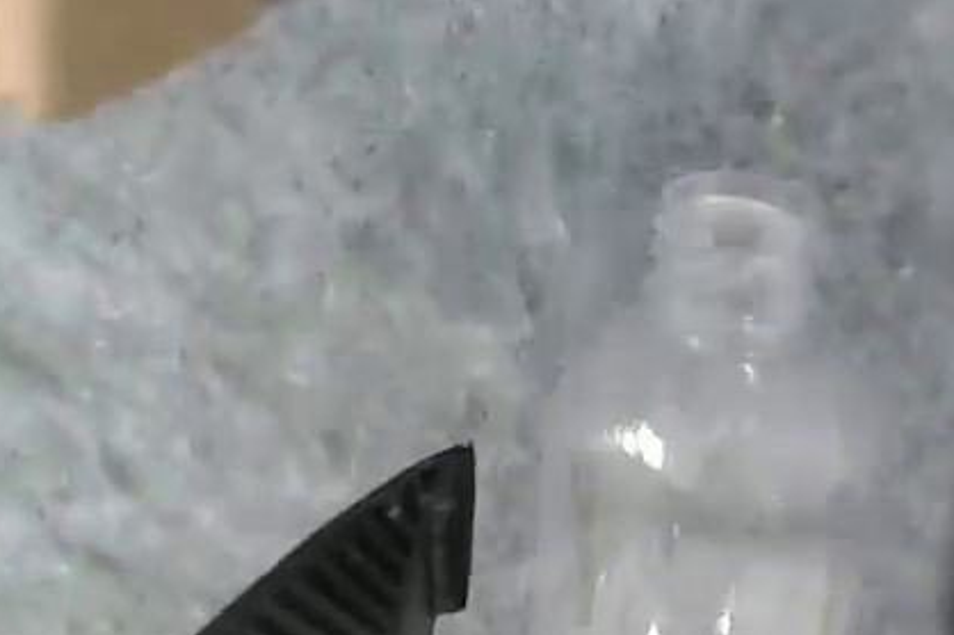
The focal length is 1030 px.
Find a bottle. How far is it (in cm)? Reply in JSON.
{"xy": [704, 432], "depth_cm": 14.8}
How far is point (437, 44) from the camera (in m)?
0.129
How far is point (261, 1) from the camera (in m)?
0.126
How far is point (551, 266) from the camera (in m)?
0.140
